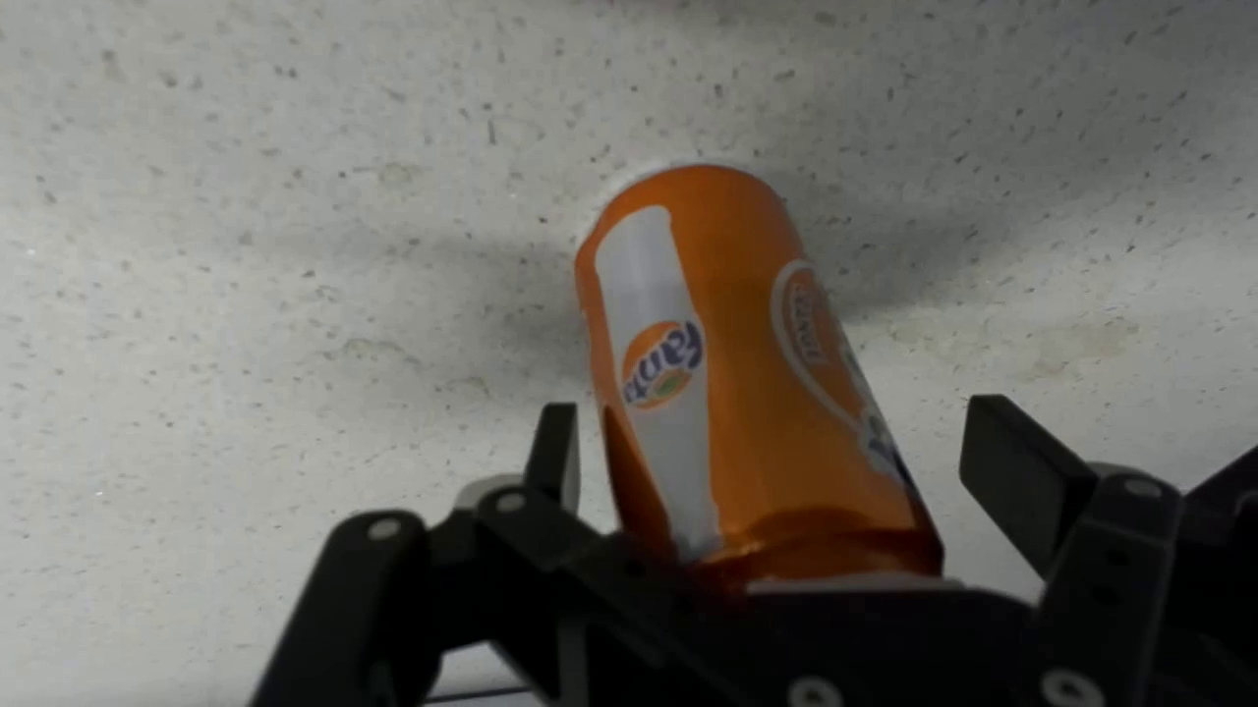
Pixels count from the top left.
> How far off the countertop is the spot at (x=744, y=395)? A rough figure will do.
around 7 centimetres
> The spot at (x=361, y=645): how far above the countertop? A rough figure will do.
around 11 centimetres
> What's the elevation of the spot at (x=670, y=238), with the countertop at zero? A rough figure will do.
around 2 centimetres
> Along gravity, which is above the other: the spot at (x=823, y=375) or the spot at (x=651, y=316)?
the spot at (x=823, y=375)
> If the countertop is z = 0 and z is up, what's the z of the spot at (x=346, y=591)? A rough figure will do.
around 10 centimetres
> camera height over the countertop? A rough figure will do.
around 14 centimetres
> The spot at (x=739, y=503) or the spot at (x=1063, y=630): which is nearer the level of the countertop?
the spot at (x=739, y=503)
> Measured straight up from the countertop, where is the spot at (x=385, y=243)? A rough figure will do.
around 0 centimetres
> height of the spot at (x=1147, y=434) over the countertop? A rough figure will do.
around 0 centimetres
